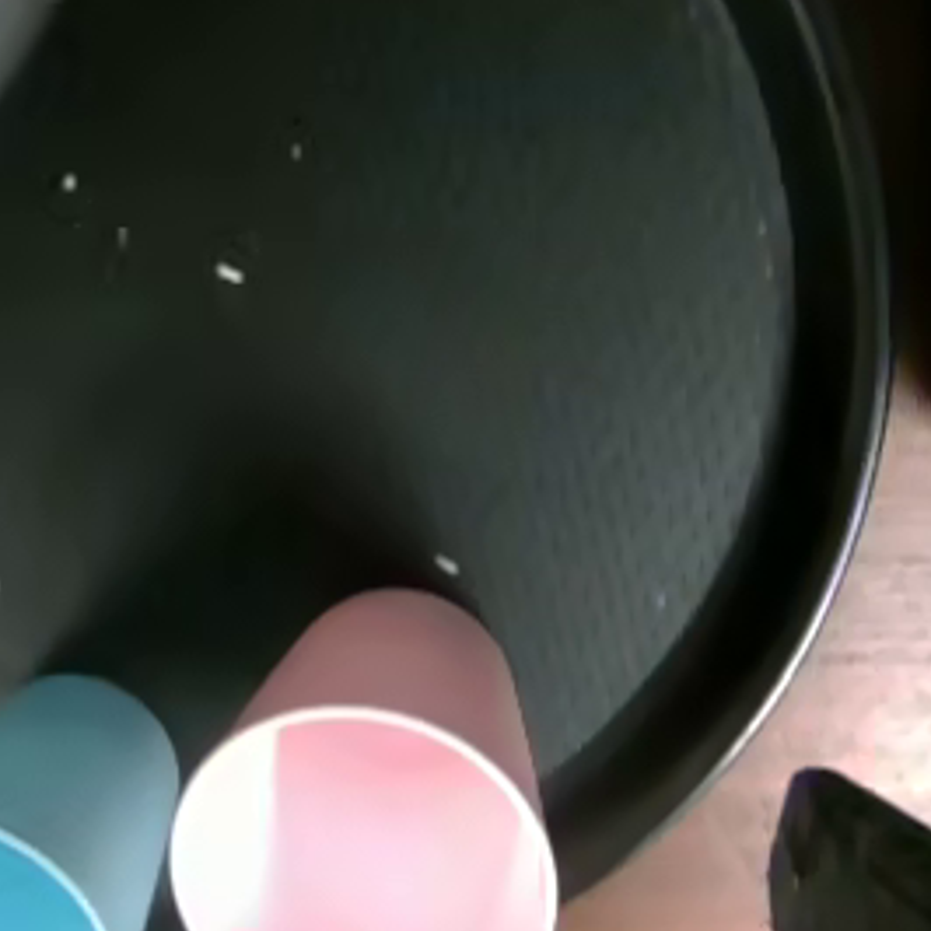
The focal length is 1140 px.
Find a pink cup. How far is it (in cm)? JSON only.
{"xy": [365, 862], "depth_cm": 23.4}
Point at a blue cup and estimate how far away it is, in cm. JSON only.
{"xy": [15, 834], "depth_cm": 23.4}
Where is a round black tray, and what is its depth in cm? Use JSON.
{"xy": [365, 299], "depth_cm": 27.5}
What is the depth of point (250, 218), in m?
0.274
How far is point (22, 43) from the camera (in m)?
0.273
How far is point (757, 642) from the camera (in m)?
0.268
